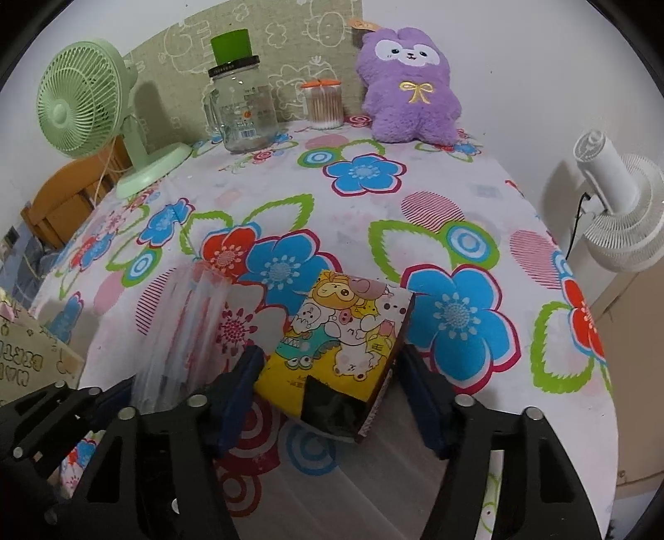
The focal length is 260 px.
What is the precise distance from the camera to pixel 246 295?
6.24 inches

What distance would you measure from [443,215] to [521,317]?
4.04 inches

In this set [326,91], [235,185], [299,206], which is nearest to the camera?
[299,206]

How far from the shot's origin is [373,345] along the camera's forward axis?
0.10 m

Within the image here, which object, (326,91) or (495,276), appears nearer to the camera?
(495,276)

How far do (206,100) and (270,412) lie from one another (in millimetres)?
532

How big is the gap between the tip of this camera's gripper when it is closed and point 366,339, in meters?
0.03

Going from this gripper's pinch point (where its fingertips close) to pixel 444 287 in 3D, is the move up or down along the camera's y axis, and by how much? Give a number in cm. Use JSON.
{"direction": "up", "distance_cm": 3.5}

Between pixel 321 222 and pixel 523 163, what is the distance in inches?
20.61

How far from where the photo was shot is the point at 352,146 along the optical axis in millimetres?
286

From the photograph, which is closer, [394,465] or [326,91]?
[394,465]

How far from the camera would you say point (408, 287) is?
149 mm

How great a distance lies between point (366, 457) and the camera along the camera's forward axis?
3.71 inches

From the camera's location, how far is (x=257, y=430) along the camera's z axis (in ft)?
0.35

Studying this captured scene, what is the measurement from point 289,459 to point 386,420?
4.9cm

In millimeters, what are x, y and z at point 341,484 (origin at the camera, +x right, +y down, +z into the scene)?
(5, 88, 87)

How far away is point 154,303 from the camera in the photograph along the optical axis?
0.534 ft

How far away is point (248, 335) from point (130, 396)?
0.08m

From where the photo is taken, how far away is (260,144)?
312 millimetres

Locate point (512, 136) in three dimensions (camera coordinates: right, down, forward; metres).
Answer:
(0.371, -0.301, 0.356)

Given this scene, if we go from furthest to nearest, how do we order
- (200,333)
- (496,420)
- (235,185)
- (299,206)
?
1. (235,185)
2. (299,206)
3. (200,333)
4. (496,420)

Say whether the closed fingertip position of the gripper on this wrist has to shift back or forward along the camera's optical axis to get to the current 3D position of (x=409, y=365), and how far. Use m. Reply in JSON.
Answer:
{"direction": "back", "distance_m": 0.031}

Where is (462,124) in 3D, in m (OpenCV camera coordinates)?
(0.251, -0.303, 0.368)

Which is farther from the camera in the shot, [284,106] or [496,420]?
[284,106]

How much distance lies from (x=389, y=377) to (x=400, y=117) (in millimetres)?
297

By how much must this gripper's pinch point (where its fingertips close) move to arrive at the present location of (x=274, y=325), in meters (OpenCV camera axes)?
(-0.032, -0.013, 0.013)

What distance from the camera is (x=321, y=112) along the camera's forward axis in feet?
1.06
